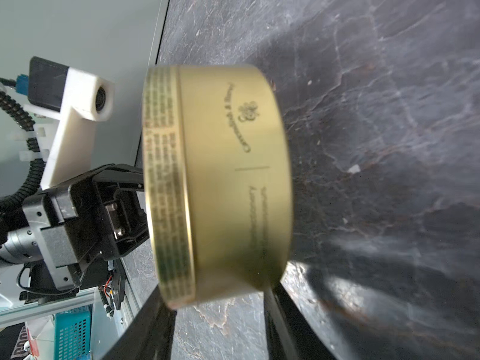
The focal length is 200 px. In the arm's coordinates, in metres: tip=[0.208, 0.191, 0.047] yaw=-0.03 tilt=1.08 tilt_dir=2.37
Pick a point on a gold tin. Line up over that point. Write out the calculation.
Gold tin: at (217, 181)
Going straight down, the gripper lands at: (270, 271)
Offset right in the picture ~ 0.030 m (measured parallel to the ground, though from here the point appears left of the landing spot)
Offset up in the picture ~ 0.042 m
Picture right, in the arm's axes = (cos(yaw), sin(yaw)) = (cos(-0.03), sin(-0.03)) = (1.000, -0.030)
Picture up, in the arm's axes = (-sin(yaw), cos(yaw)) = (0.030, 1.000)
Move = offset right * picture right + offset up * picture up = 0.030 * (1.000, -0.030) + 0.042 * (0.030, 1.000) = (0.031, 0.041) m
Target = tip + move = (0.208, 0.191) + (0.031, 0.041) = (0.239, 0.232) m
Length of the move = sqrt(0.031**2 + 0.041**2) = 0.051 m
Lined up before moving (within 0.02 m)? 0.051 >= 0.02, so no
